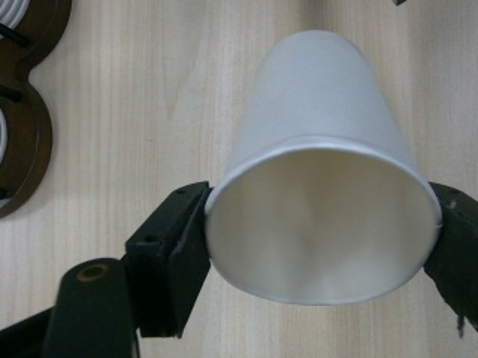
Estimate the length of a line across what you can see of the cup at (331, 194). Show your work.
Real size: about 7.1 cm
Edge pixels: (288, 302), (376, 83)
Size in pixels = sqrt((376 - 288)^2 + (302 - 83)^2) = 236 px
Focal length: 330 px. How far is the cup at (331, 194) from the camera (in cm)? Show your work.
Distance from the camera = focal length * real size / size in pixels = 330 * 7.1 / 236 = 9.9 cm
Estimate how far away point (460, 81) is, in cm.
18.5
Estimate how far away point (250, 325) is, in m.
0.188
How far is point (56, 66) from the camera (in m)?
0.223
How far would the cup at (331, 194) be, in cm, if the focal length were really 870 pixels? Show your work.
Distance from the camera = focal length * real size / size in pixels = 870 * 7.1 / 236 = 26.2 cm
